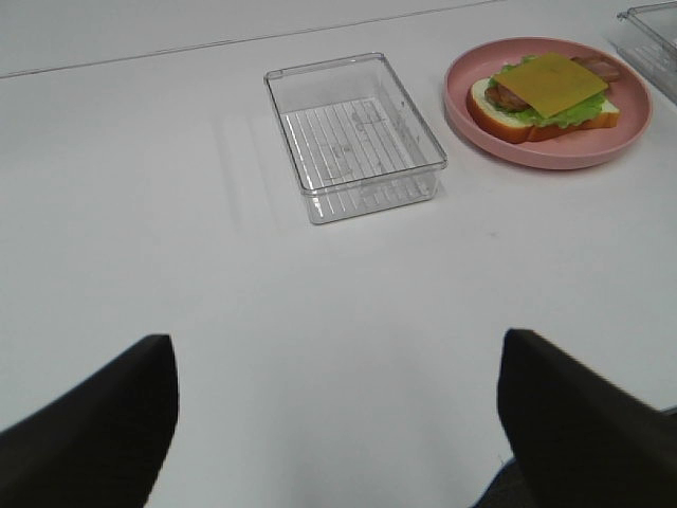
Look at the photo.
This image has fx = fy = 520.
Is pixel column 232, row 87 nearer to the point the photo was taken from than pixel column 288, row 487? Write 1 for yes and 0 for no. 0
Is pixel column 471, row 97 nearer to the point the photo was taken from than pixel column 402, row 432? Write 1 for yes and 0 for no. 0
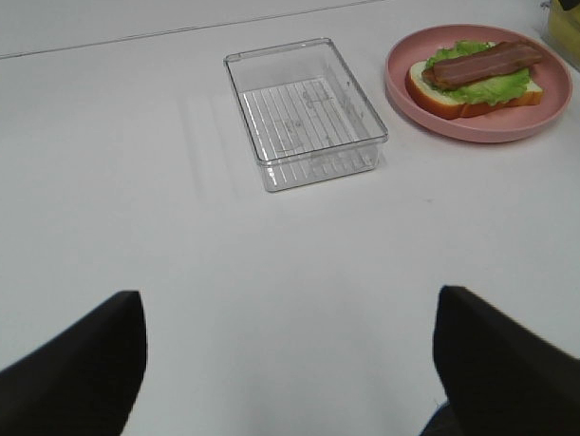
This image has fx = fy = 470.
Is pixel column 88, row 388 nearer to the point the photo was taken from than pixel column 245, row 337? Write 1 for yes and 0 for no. 1
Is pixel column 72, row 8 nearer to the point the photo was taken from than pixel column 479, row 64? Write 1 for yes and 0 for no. 0
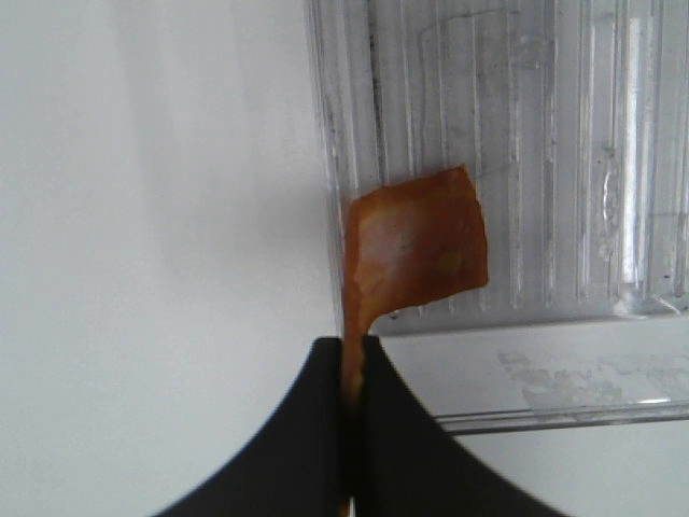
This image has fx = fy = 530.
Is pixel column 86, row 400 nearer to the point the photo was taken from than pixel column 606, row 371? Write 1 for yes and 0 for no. 0
